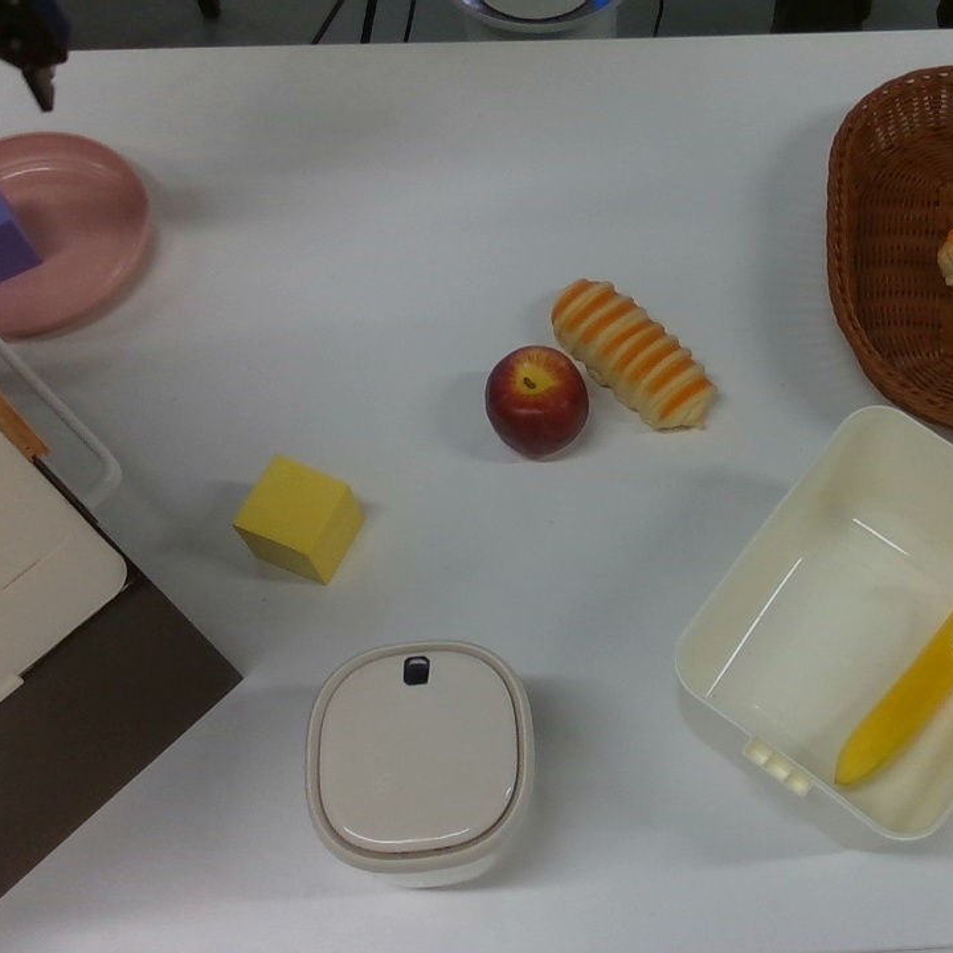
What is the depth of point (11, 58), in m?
0.72
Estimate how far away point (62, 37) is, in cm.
73.4
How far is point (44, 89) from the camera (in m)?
0.76
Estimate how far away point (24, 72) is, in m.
0.74
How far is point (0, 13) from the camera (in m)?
0.72
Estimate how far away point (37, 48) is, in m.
0.72
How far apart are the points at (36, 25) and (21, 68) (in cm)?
4.0
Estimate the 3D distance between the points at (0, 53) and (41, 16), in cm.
3.8
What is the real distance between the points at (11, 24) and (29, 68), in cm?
2.7
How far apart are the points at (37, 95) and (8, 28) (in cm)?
4.4
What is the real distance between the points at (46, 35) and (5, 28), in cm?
3.3
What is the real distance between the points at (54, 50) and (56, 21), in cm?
2.1
